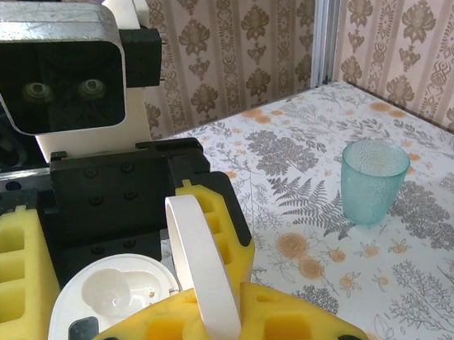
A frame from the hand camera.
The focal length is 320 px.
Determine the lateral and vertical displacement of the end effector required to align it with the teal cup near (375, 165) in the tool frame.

197 mm to the right / 89 mm down

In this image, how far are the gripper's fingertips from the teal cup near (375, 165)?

376 mm

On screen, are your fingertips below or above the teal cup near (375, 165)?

below

